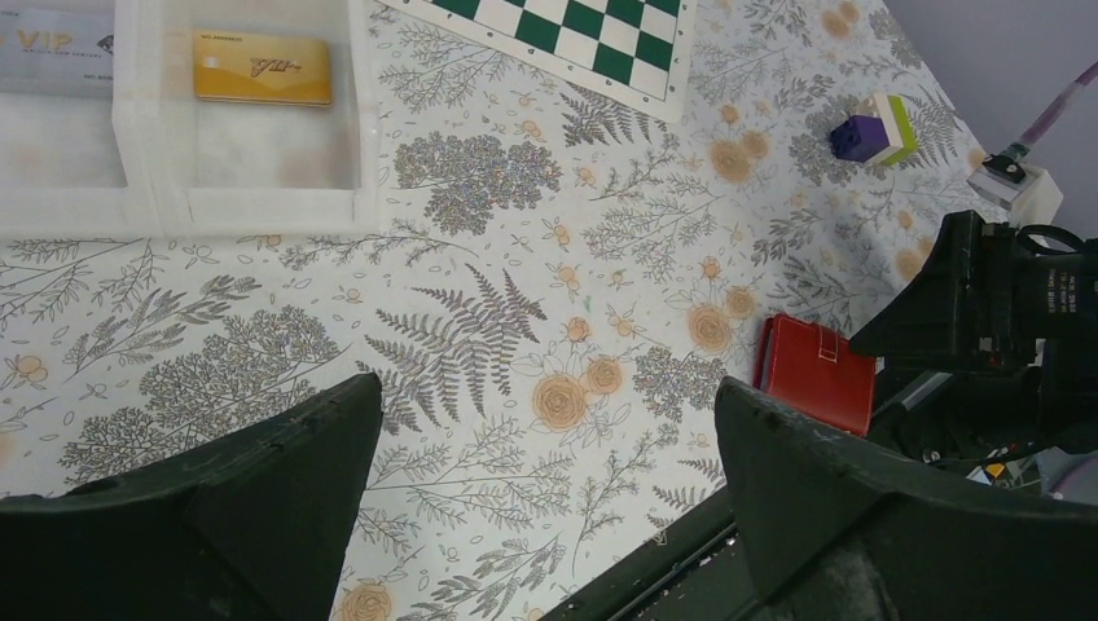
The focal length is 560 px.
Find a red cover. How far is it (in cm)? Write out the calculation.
Pixel: (813, 375)
Endpoints: (760, 347), (872, 395)
Apparent size = √((872 − 760)² + (395 − 347)²) = 122 px
Real size ≈ 10.5 cm
Distance = focal length × real size ÷ apparent size = 560 × 10.5 ÷ 122 = 48.2 cm
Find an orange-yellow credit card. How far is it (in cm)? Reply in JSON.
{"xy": [253, 67], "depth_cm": 38.4}
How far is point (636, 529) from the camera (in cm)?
38.5
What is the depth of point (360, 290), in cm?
37.4
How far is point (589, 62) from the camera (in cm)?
50.1
